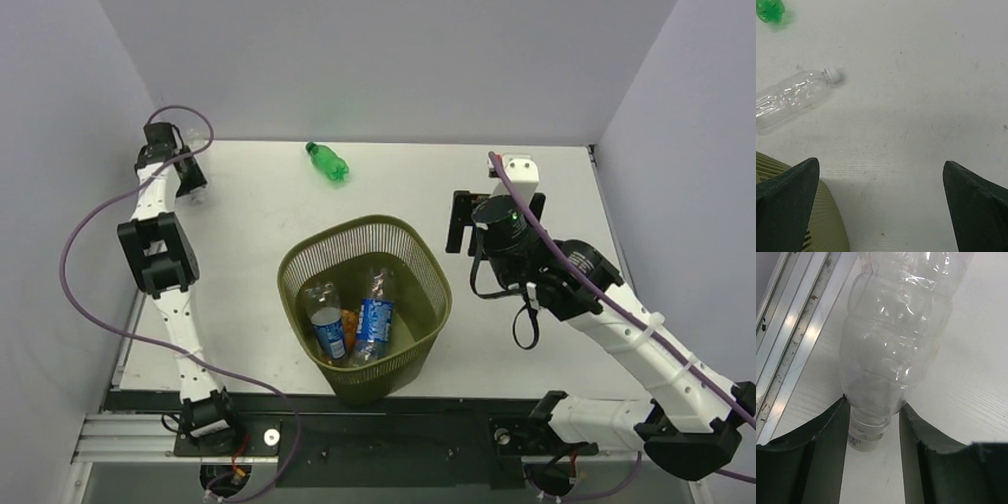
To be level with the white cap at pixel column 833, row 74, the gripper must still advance 31.2 cm.
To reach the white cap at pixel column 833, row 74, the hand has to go left.
